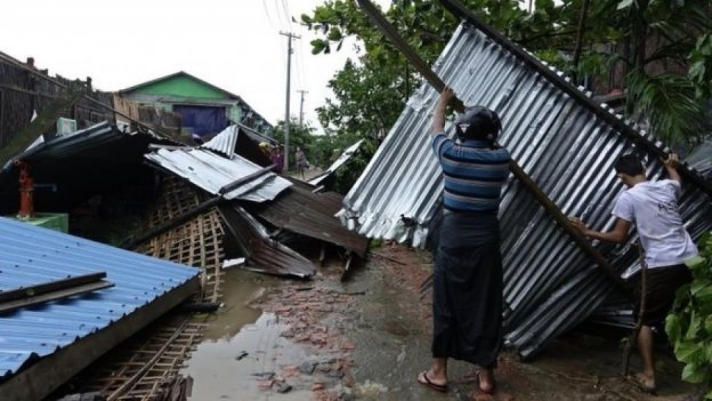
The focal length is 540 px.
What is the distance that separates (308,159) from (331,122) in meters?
20.2

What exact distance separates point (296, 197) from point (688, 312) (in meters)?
7.49

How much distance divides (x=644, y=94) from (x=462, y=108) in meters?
1.40

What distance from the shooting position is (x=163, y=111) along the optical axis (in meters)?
20.6

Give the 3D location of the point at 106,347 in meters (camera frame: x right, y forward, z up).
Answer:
(-1.74, 3.75, -1.02)

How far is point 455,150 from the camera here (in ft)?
11.3

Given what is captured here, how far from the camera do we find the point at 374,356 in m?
4.38

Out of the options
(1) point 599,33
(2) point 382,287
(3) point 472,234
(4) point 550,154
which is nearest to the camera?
(3) point 472,234

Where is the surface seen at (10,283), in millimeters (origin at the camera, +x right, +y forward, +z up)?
(-2361, 3688, -567)

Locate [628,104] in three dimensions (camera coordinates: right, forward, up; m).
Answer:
(2.20, 4.36, 0.78)

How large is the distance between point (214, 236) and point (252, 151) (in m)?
6.22

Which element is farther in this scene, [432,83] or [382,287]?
[382,287]

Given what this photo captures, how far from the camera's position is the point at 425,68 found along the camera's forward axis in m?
3.68

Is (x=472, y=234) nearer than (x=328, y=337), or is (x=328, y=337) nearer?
(x=472, y=234)

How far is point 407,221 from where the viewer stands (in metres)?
4.14

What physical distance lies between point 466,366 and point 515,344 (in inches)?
16.6

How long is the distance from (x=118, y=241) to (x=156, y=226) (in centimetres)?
69

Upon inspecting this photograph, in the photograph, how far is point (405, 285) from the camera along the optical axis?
22.6ft

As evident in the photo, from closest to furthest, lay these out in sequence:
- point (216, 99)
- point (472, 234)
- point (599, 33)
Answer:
point (472, 234), point (599, 33), point (216, 99)

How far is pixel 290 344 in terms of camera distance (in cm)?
468

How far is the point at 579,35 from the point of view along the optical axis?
484cm

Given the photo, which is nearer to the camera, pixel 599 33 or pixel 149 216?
pixel 599 33

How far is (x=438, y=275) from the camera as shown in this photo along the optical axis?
11.9 ft
